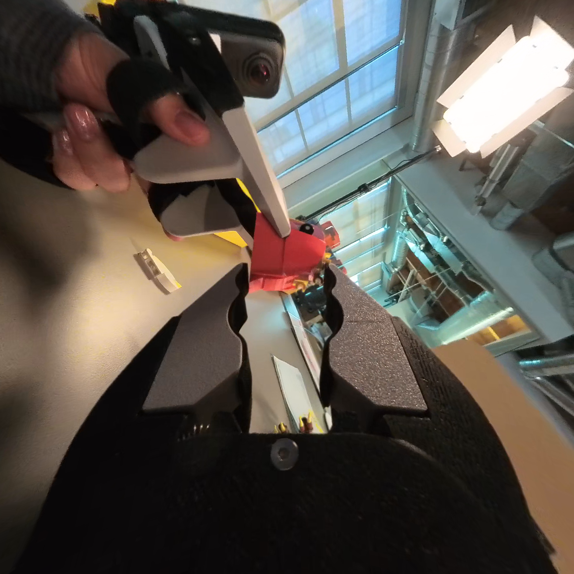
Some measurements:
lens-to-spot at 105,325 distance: 14 cm
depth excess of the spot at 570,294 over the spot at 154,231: 194 cm
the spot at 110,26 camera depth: 14 cm
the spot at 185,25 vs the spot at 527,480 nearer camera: the spot at 185,25
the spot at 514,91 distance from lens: 80 cm
